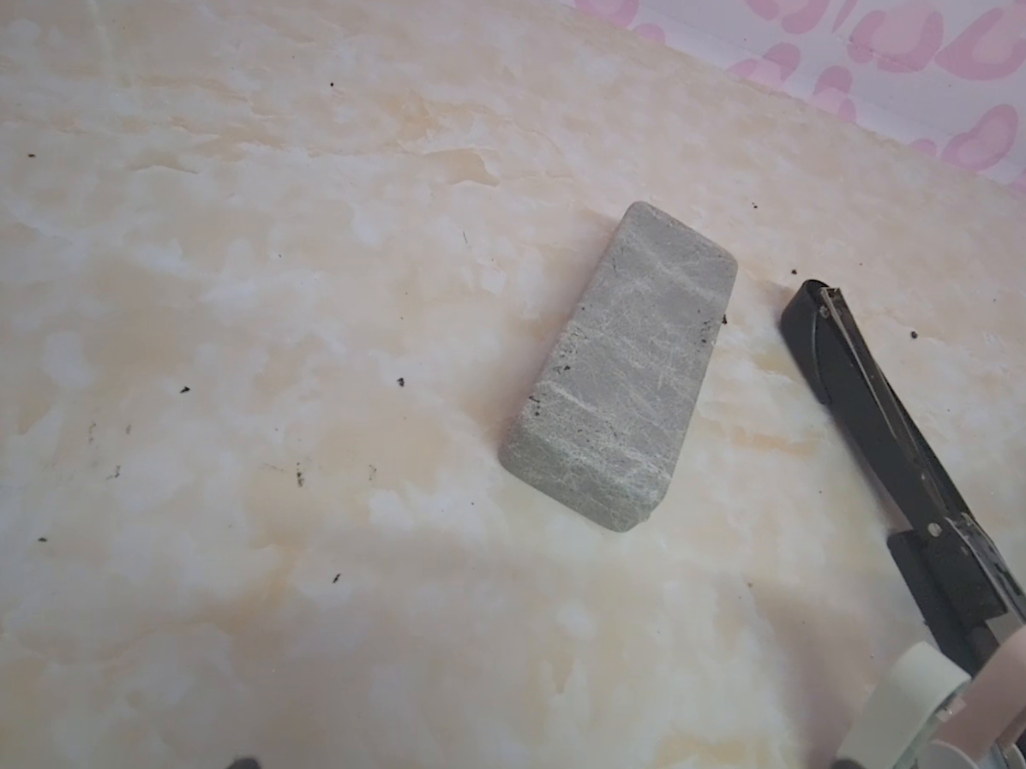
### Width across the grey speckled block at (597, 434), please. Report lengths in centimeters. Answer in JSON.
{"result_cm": 6.3}

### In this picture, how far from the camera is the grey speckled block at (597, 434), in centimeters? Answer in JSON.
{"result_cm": 22.4}

